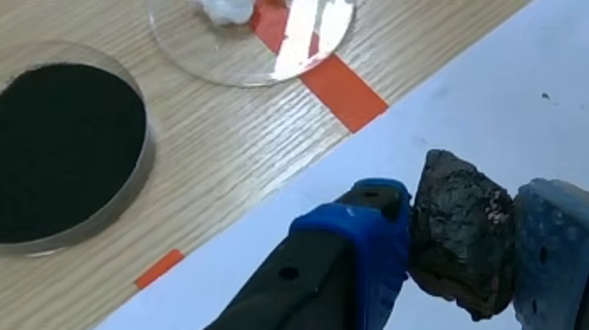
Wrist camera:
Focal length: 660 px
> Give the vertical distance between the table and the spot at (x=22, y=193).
about 0 mm
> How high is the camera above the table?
about 235 mm
